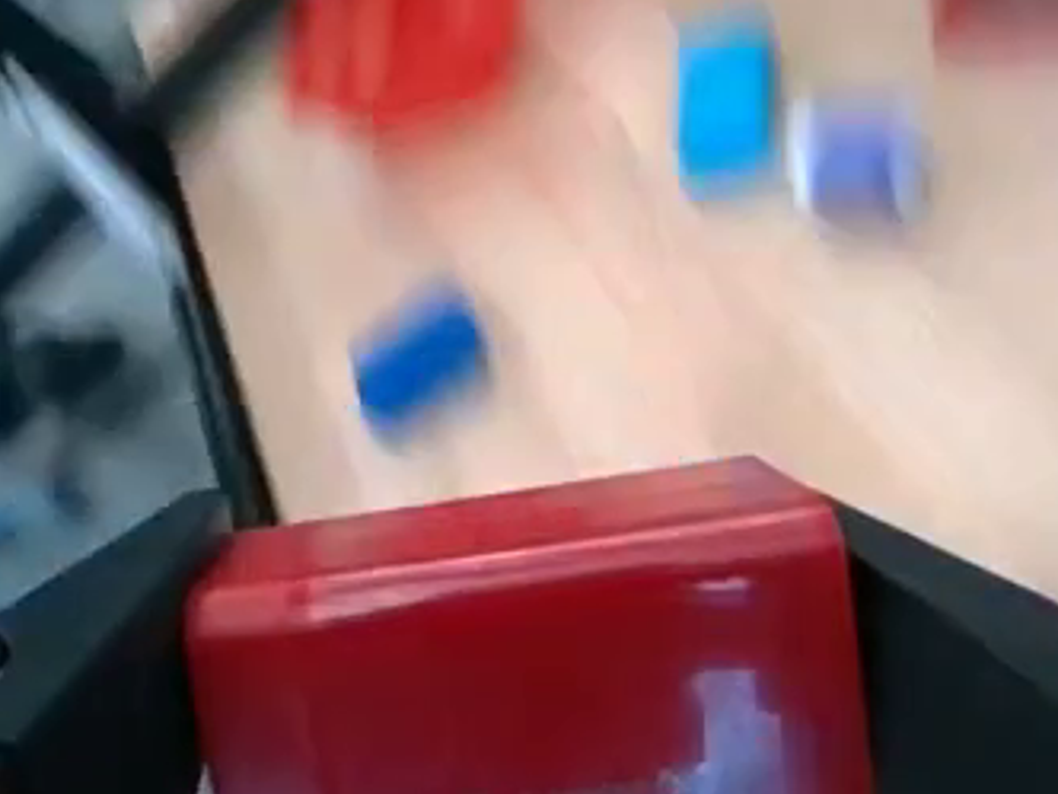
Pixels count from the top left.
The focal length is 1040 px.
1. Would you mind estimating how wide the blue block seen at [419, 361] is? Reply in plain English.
roughly 4.0 cm
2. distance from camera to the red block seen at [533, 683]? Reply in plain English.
Depth: 8.1 cm.
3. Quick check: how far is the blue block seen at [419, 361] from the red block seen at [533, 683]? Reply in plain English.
Around 37.4 cm, point to point.
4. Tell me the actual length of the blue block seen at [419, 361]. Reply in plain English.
It measures roughly 6.3 cm.
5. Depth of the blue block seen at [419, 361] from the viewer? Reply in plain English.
It's about 45.4 cm away.
